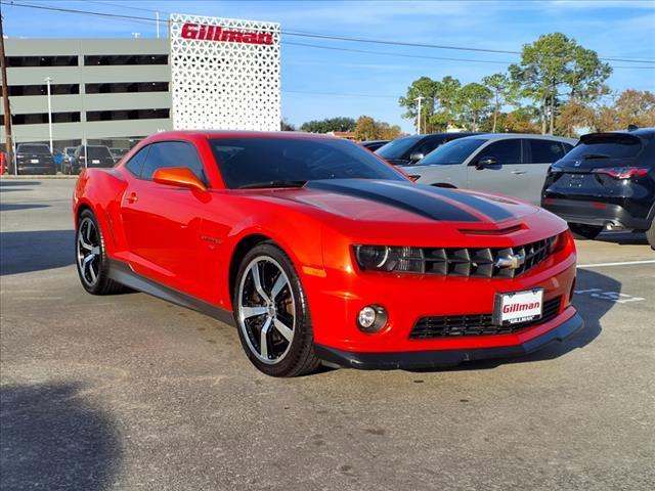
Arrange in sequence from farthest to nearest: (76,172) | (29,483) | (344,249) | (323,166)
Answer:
(76,172), (323,166), (344,249), (29,483)

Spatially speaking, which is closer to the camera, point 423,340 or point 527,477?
point 527,477

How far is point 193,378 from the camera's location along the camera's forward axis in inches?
140

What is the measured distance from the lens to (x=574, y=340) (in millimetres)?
4293

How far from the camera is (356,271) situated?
3.06 meters

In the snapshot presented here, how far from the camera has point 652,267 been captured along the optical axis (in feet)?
23.3

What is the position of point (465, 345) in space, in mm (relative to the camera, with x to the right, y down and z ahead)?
(678, 491, 3170)

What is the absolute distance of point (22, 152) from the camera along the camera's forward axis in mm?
30953

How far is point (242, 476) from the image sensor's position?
2.49 m

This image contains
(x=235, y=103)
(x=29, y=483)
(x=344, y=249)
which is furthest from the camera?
(x=235, y=103)

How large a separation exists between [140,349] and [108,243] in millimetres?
1457

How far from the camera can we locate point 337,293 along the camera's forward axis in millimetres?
3084

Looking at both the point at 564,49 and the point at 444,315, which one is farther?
the point at 564,49

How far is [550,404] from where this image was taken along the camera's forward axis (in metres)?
3.21

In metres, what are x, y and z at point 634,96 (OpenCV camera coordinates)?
(25.82, -12.54, 54.25)

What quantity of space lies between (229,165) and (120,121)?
6615 centimetres

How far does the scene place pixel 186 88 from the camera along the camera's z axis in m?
57.1

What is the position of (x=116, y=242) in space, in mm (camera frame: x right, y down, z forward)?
(-1686, -20, 5137)

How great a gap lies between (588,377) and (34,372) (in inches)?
123

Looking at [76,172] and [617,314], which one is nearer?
[617,314]

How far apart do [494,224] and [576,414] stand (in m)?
1.02

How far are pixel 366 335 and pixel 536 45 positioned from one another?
2827 inches

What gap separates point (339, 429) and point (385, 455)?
32 centimetres
